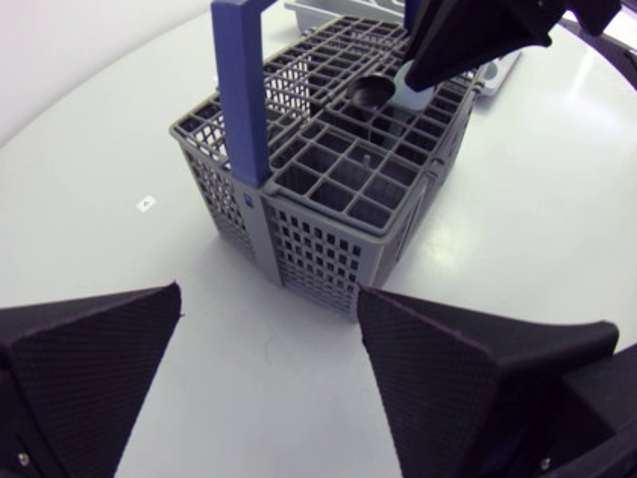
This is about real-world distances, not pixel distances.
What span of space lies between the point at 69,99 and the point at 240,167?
1.684 ft

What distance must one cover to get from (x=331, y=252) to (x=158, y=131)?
31.7 cm

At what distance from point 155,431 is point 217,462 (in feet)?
0.17

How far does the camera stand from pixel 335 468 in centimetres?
19.2

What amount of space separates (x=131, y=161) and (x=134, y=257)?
0.443ft

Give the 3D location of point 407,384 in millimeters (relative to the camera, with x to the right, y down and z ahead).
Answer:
(20, 33, 71)

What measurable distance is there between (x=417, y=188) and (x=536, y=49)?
2.096 feet

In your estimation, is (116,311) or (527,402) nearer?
(527,402)

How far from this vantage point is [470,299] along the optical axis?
0.26m

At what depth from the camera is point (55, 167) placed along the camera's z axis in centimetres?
34.5

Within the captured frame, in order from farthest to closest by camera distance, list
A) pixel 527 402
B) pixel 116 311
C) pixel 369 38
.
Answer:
pixel 369 38 → pixel 116 311 → pixel 527 402

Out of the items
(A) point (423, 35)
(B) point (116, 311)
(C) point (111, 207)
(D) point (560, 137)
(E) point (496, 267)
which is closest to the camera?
(B) point (116, 311)

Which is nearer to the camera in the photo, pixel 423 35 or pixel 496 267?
pixel 423 35

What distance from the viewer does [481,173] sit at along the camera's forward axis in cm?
32.7

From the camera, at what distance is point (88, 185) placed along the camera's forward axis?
0.33 m

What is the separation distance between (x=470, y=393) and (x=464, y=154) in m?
0.34

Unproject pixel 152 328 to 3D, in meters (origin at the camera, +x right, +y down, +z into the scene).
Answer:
(-0.045, 0.026, 0.085)

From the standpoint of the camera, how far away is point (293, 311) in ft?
0.83

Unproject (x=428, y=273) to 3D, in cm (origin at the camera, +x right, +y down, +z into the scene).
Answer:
(8.9, 2.9, 26.9)

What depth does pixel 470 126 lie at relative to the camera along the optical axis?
1.202 ft

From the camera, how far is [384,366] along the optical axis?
0.284 ft

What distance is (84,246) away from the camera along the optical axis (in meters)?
0.28

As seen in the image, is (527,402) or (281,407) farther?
(281,407)
